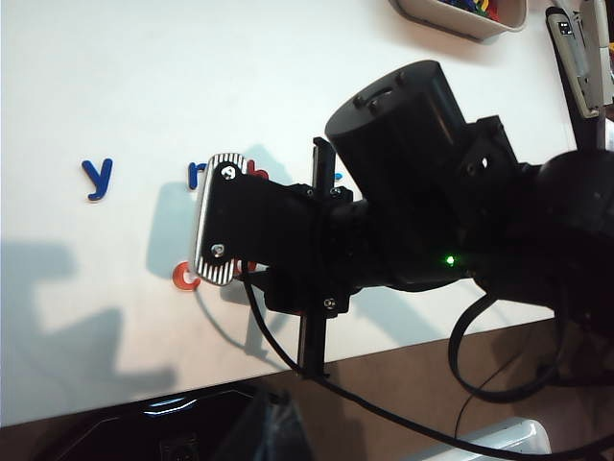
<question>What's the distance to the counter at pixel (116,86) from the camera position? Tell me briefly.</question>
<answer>The counter at pixel (116,86) has a depth from the camera of 0.37 m.</answer>
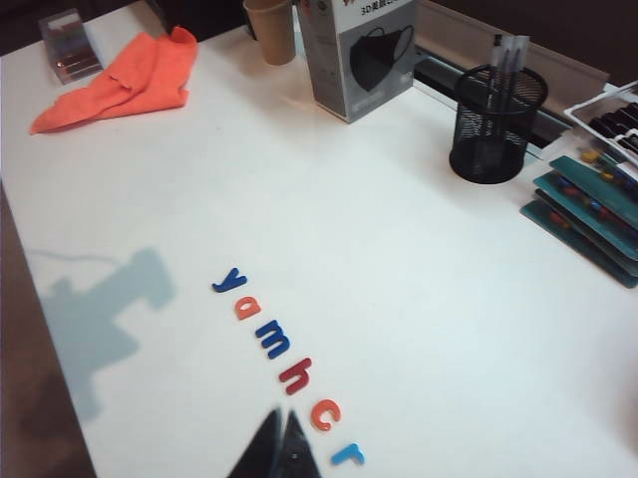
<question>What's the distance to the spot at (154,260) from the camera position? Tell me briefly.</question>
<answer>The spot at (154,260) has a depth from the camera of 0.51 m.</answer>
